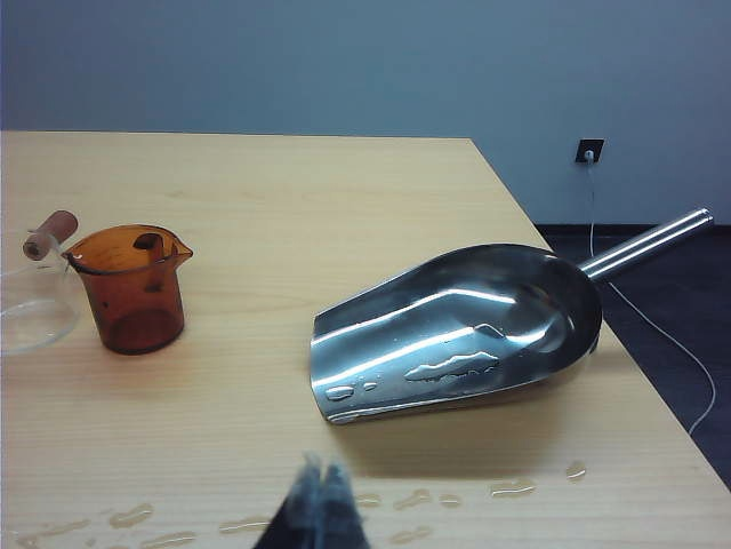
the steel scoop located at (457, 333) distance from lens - 297 mm
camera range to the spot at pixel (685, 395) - 1336 mm
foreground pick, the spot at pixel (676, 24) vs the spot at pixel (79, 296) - the spot at pixel (79, 296)
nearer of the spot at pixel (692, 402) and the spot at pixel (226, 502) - the spot at pixel (226, 502)
